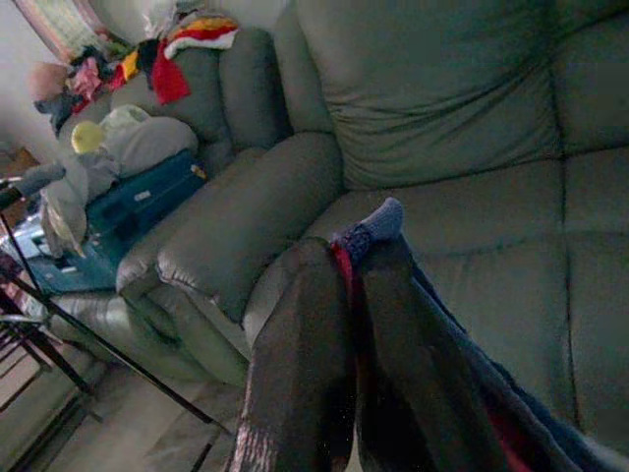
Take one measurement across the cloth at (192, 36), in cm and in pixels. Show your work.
True size ≈ 20.3 cm
Edge pixels: (168, 41), (237, 29)
Size in the image = √((237 - 168)² + (41 - 29)²) = 70 px
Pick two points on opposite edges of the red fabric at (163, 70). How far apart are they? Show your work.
True size ≈ 13.5 cm
Edge pixels: (157, 55), (176, 99)
Size in the image = √((176 - 157)² + (99 - 55)²) = 48 px
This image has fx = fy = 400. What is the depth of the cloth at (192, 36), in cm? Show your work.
Depth = focal length × true size / size in the image = 400 × 20.3 / 70 = 116.0 cm
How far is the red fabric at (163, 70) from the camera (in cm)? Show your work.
Depth = focal length × true size / size in the image = 400 × 13.5 / 48 = 112.5 cm
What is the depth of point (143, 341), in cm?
99.2
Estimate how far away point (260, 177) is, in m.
0.87
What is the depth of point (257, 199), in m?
0.84
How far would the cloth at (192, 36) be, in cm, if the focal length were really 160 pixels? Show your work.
Depth = focal length × true size / size in the image = 160 × 20.3 / 70 = 46.4 cm
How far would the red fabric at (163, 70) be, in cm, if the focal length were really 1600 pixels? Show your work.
Depth = focal length × true size / size in the image = 1600 × 13.5 / 48 = 450.0 cm
